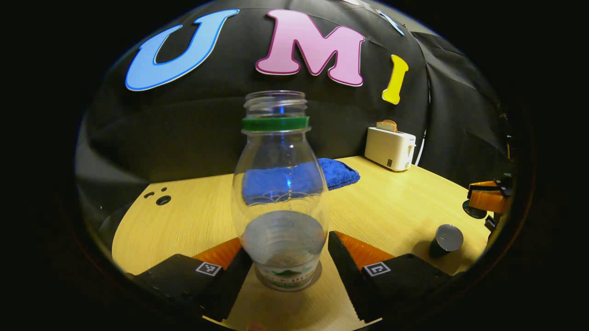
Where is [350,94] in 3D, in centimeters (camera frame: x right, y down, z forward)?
(18.0, -28.7, 42.4)

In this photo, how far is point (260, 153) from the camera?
0.08m

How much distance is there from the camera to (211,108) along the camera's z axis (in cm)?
32.3

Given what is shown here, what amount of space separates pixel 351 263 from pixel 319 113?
1.504ft

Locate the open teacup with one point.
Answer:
(445, 239)

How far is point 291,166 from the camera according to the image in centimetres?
8.1

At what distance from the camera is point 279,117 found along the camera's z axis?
7.4cm

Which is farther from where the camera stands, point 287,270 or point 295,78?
point 295,78

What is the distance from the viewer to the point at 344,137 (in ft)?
1.75

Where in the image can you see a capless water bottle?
(280,193)

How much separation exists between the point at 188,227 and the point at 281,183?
0.29 m

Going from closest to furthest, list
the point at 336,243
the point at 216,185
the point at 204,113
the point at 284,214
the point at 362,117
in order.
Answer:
the point at 284,214
the point at 336,243
the point at 204,113
the point at 216,185
the point at 362,117

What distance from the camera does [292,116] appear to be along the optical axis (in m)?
0.08

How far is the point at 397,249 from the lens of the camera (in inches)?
6.97

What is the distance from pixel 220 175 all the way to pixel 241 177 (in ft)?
1.39

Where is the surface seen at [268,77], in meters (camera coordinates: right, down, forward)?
(-0.077, -0.265, 0.312)

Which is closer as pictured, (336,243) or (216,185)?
(336,243)

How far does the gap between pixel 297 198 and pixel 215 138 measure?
1.292 feet

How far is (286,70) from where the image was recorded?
0.983 ft
